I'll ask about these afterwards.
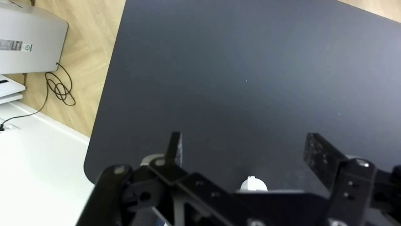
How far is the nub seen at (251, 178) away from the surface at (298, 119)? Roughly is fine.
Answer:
Roughly 7 inches.
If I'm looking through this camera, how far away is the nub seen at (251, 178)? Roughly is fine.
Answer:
Roughly 21 inches.
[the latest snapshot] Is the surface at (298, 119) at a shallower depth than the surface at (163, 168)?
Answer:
No.
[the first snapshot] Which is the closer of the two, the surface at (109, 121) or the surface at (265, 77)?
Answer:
The surface at (265, 77).
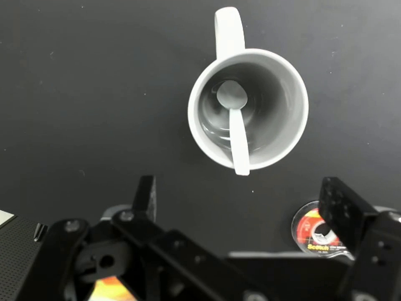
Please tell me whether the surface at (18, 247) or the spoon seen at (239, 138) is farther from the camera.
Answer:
The surface at (18, 247).
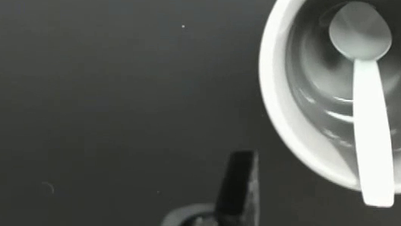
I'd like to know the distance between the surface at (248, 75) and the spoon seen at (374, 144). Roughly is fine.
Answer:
Roughly 5 inches.
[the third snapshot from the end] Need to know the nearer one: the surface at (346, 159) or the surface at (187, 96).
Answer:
The surface at (346, 159).
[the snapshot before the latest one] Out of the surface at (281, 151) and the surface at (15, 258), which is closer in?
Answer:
The surface at (281, 151).
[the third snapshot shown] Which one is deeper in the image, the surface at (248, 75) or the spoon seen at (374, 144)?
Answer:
The surface at (248, 75).
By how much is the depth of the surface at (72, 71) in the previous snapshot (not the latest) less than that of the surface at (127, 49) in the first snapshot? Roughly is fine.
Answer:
11 inches.
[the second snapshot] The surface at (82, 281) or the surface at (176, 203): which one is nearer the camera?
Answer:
The surface at (82, 281).
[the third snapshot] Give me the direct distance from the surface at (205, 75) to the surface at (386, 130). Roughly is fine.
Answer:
Roughly 5 inches.
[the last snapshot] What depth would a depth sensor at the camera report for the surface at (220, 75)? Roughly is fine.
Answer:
Roughly 12 inches.
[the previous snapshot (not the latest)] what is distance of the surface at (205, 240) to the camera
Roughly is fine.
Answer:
Roughly 15 inches.
